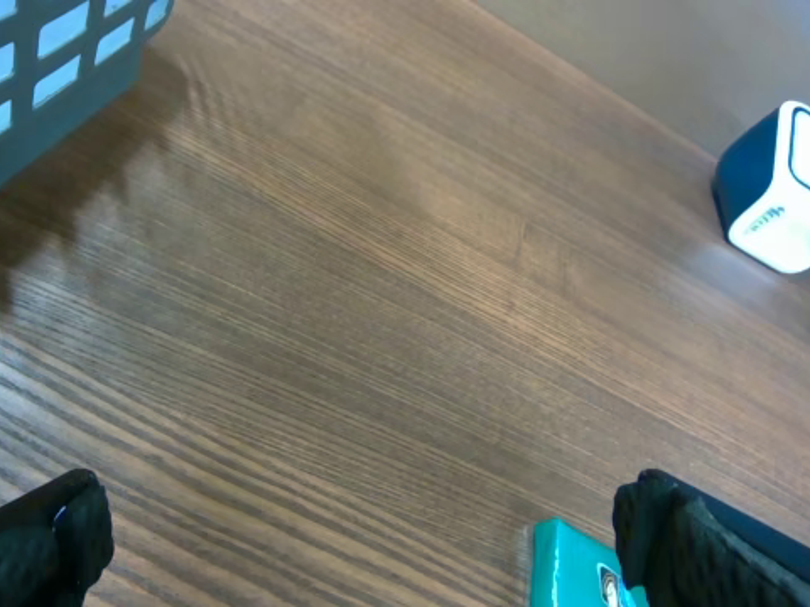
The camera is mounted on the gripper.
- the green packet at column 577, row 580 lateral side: Right.
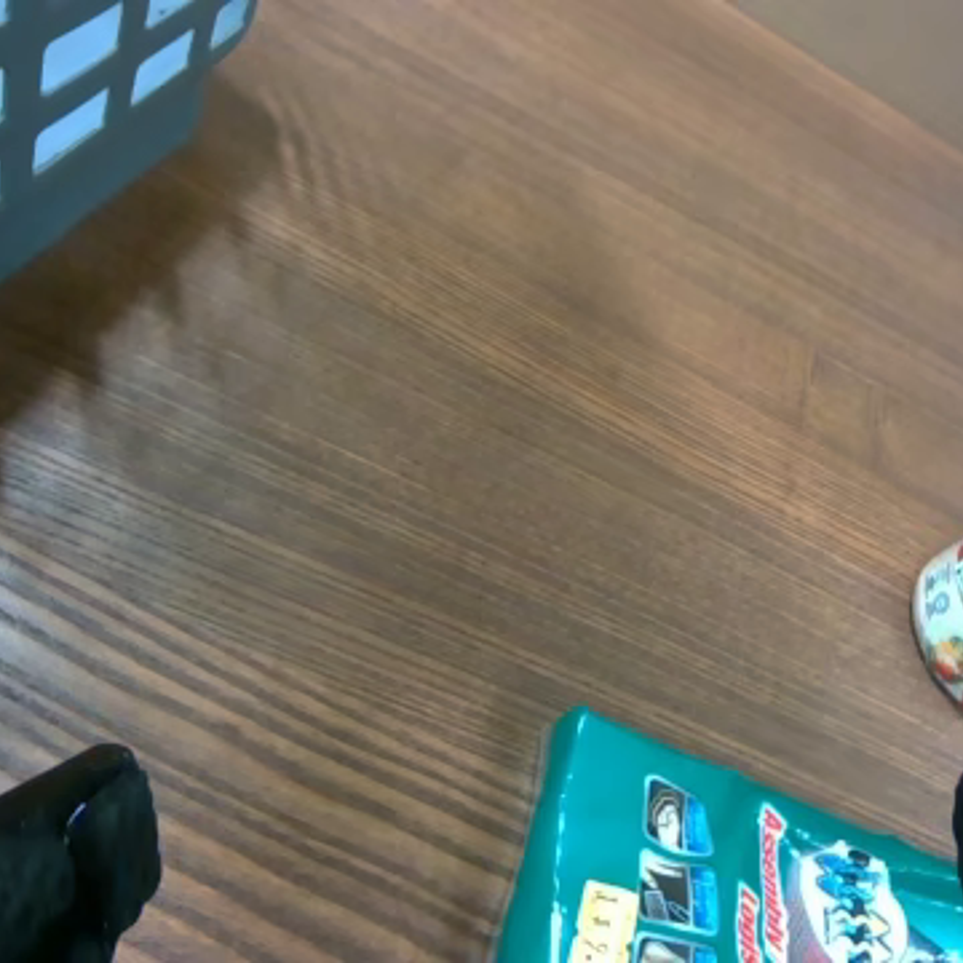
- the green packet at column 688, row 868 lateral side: Right.
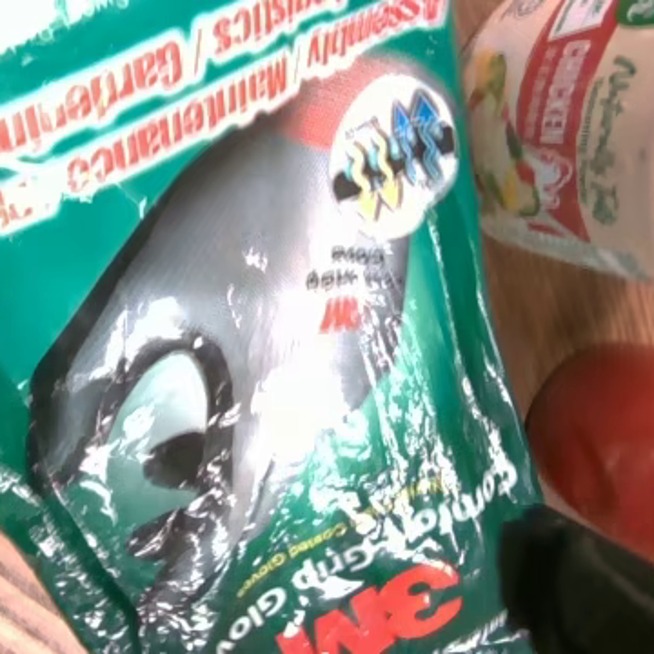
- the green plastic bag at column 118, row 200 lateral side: Left.
